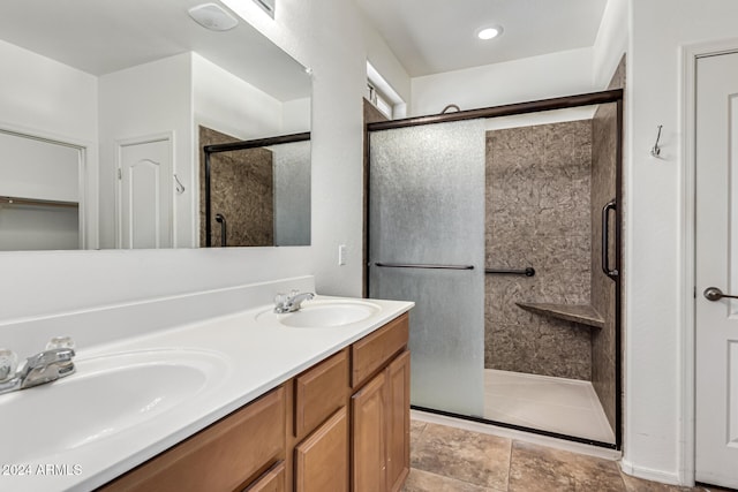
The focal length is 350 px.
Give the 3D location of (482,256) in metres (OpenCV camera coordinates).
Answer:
(0.66, 0.06, 2.05)

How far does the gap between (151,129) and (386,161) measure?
4.89ft

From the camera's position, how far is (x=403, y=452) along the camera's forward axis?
1.56 m

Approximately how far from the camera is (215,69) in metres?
1.30

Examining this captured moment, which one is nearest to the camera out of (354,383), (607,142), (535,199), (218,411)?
(218,411)

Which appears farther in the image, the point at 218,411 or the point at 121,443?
the point at 218,411

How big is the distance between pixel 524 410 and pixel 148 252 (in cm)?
237

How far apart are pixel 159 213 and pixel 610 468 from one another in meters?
2.32

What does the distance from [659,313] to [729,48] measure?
1.24 meters

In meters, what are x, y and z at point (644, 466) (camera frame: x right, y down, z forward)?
(1.33, 1.07, 1.71)

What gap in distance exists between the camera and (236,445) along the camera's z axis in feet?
2.19

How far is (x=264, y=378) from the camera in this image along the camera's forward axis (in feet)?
2.41

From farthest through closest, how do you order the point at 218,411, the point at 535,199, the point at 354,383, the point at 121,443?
the point at 535,199 > the point at 354,383 > the point at 218,411 > the point at 121,443

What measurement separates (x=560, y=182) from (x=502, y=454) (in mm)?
2041

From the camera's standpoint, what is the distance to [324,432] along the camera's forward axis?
0.96m

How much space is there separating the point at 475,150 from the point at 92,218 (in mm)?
1817

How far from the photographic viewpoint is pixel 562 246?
2.82 m

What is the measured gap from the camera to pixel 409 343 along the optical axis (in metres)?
2.26

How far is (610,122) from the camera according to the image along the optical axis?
2.02m

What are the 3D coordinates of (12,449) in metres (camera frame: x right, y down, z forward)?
(-0.59, 0.34, 0.59)

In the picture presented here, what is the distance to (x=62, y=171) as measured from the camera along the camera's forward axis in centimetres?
89

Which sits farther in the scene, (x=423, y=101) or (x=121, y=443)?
(x=423, y=101)

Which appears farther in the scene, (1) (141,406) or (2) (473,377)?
(2) (473,377)
